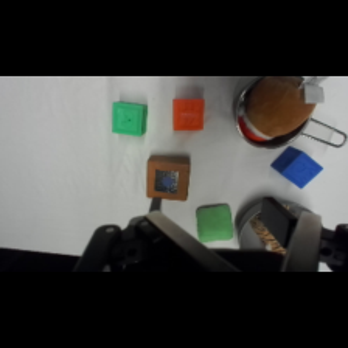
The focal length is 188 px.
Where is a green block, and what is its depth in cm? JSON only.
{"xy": [129, 118], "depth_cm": 35.0}
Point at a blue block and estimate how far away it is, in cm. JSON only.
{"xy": [297, 166], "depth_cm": 36.1}
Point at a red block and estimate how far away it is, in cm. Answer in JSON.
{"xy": [188, 114], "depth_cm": 33.7}
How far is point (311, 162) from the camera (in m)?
0.356
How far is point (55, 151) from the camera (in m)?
0.427
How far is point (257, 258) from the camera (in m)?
0.084
